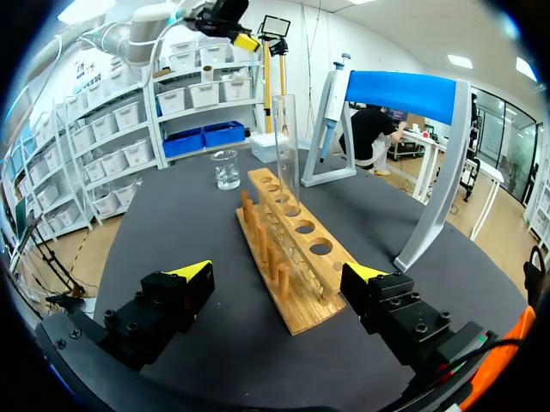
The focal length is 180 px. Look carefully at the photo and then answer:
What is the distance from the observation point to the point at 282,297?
0.179 metres

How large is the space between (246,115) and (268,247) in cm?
235.0

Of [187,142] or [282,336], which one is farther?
[187,142]

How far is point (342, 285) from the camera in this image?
10.2 cm

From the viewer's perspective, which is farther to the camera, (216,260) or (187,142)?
(187,142)

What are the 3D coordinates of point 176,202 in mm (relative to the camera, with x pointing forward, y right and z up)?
(392, -247, -7)

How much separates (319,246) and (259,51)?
1955 millimetres

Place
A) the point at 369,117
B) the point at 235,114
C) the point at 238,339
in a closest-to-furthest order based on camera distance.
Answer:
the point at 238,339, the point at 369,117, the point at 235,114

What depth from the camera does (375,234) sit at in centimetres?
27.5

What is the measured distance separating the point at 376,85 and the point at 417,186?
1.695m

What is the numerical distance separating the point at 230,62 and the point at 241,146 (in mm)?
1055

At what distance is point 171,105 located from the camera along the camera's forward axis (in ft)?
4.431

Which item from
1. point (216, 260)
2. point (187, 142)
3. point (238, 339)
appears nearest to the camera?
point (238, 339)

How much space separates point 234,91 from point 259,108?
0.642 m

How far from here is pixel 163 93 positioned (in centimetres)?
123.6

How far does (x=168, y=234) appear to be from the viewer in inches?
11.71

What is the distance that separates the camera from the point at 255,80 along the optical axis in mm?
1802

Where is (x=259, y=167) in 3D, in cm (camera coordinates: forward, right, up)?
(54.0, -5.6, 9.8)

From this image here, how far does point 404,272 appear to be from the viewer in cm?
20.1

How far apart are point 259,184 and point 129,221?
353 millimetres

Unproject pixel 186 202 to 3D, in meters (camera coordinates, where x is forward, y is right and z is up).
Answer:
(0.395, -0.221, -0.005)

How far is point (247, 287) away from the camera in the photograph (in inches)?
8.31

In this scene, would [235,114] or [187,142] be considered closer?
[187,142]
